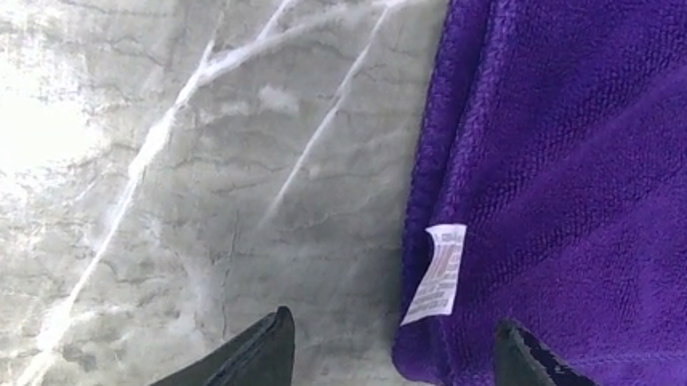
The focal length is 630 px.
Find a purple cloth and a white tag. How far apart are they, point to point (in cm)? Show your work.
Purple cloth: at (678, 135), depth ≈ 17.0 cm
White tag: at (436, 295), depth ≈ 15.9 cm
Difference across the image ≈ 7.9 cm
Depth difference = 17.0 - 15.9 = 1.1 cm
Total distance = √(difference across the image² + depth difference²) = √(7.9² + 1.1²) = 8.0 cm
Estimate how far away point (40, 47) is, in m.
0.122
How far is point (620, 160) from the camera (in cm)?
16.8
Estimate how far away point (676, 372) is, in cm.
21.4
